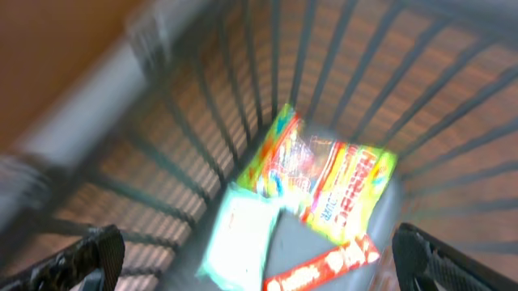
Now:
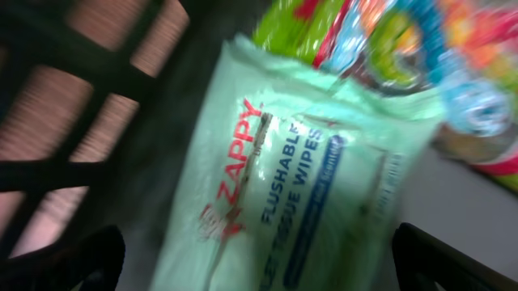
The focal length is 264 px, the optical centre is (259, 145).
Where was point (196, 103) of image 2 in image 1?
[219, 200]
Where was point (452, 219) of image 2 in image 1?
[294, 234]
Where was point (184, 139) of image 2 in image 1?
[215, 210]
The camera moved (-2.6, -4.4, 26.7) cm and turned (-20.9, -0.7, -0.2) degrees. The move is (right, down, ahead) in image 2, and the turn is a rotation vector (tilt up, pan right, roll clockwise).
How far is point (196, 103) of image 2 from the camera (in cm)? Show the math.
Match in image 1: (219, 200)
Lens distortion: small
Without the rotation = (219, 200) rotated by (20.9, 0.7, 0.2) degrees = (223, 102)
Disparity in x = 223 - 196 = 27 px
Pixels from centre = 223 - 259 = -36 px
Depth = (focal length * move right - pixels from centre * move ahead) / disparity = (264 * (-2.6) - (-36) * 26.7) / 27 = (-686.4 - (-961.2)) / 27 = 274.8 / 27 = 10.2 cm
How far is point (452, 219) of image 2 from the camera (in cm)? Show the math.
Match in image 1: (294, 234)
Lens distortion: small
Without the rotation = (294, 234) rotated by (20.9, 0.7, 0.2) degrees = (295, 135)
Disparity in x = 295 - 452 = -157 px
Pixels from centre = 295 - 259 = 36 px
Depth = (focal length * move right - pixels from centre * move ahead) / disparity = (264 * (-2.6) - 36 * 26.7) / (-157) = (-686.4 - 961.2) / (-157) = -1647.6 / (-157) = 10.5 cm
